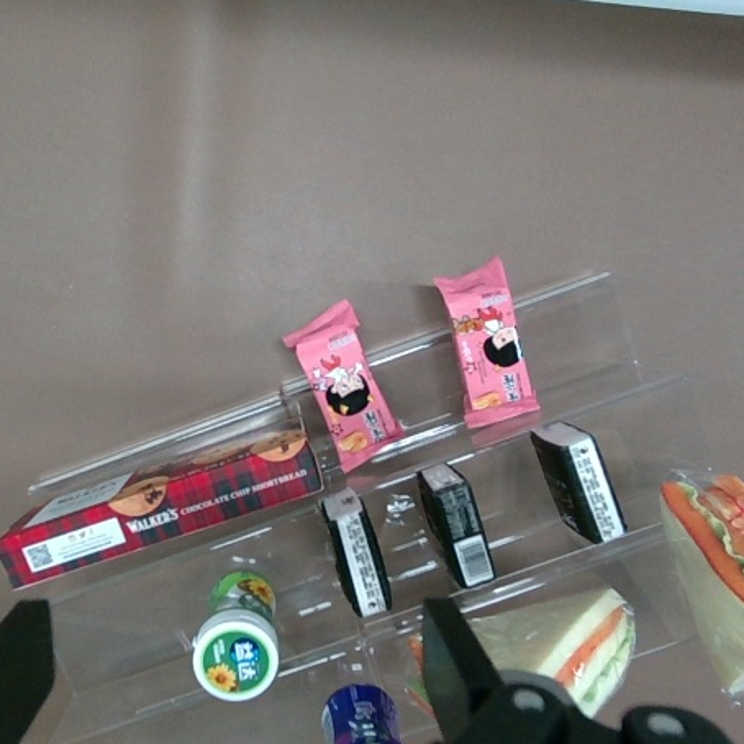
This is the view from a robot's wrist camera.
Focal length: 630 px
Question: How much farther forward along the gripper's axis is the tartan biscuit box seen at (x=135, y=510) than the fingertips in centimetres?
Answer: 28.8 centimetres

Question: How far ahead of the fingertips, along the approach axis, is the sandwich seen at (x=736, y=551) in centimetres?
Answer: 19.4 centimetres

Question: Is the tartan biscuit box left or right of the gripper, and by how much in centimetres?
Answer: 9.7 centimetres left

Question: Estimate the left/right move needed to align the gripper with the sandwich seen at (x=736, y=551). Measure in centimetres.
Answer: 26.6 centimetres right

